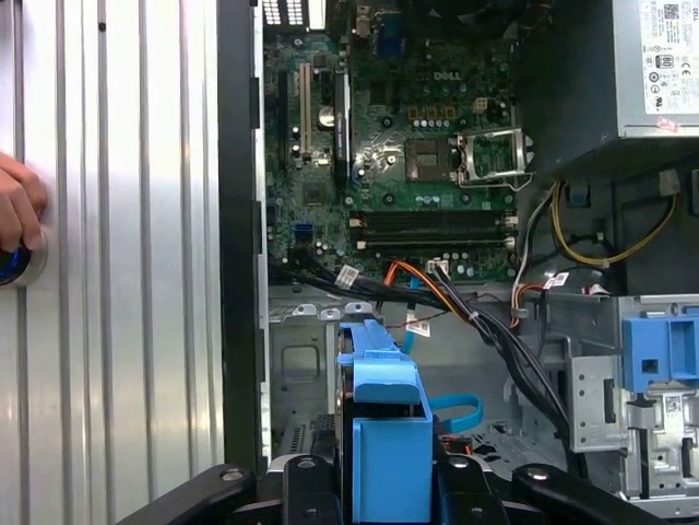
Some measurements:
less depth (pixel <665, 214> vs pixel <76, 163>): pixel <665, 214>
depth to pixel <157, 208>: 42.6cm
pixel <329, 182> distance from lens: 41.5cm
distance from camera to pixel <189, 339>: 42.8cm
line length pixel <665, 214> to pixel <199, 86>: 44.4cm
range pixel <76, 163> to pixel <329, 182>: 25.0cm
